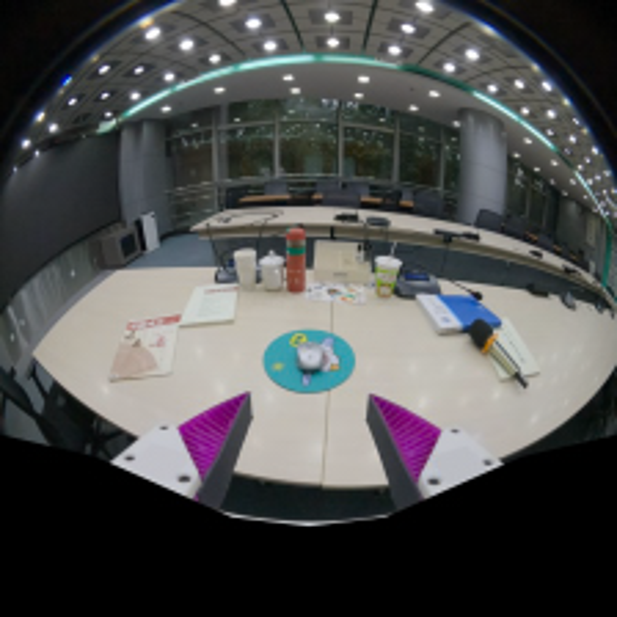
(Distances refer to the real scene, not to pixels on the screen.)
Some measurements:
[INFO] direct distance the spot at (213, 152)–the spot at (141, 163): 168.1 cm
[INFO] distance from camera to the spot at (199, 411): 43.2 cm
[INFO] real distance the spot at (174, 351) to the spot at (375, 486): 58.2 cm
